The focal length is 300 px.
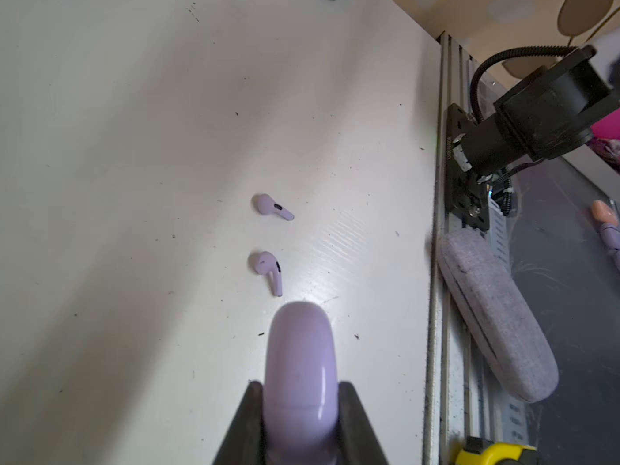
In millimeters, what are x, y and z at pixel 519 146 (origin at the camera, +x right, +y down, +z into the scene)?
(244, -93, 350)

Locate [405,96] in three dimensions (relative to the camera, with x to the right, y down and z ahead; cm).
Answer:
(13.4, -17.9, 41.9)

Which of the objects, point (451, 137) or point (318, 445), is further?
point (451, 137)

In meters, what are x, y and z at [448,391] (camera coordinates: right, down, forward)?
(0.124, 0.133, 0.270)

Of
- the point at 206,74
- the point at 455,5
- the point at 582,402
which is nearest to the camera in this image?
the point at 206,74

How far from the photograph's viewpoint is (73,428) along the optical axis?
0.145 metres

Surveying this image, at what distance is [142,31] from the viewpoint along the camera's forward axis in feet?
0.798

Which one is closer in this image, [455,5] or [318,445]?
[318,445]

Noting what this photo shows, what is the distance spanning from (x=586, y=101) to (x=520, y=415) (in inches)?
11.66

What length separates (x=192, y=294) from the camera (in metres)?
0.194

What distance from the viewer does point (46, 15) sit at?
20.8cm

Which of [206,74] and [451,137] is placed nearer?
[206,74]

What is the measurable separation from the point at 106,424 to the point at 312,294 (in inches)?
5.74

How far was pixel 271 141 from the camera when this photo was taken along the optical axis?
0.272m

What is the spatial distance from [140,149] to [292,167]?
4.86 inches

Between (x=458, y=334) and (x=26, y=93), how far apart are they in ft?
1.296

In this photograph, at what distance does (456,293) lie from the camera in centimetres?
30.5

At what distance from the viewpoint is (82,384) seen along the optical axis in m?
0.152

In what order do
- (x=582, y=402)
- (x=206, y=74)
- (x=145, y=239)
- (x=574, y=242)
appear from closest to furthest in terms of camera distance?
1. (x=145, y=239)
2. (x=206, y=74)
3. (x=582, y=402)
4. (x=574, y=242)

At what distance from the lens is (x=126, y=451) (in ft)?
0.498

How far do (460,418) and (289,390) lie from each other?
10.33 inches

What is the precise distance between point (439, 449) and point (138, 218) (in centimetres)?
28.6

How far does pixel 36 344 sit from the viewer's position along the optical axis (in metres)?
0.148
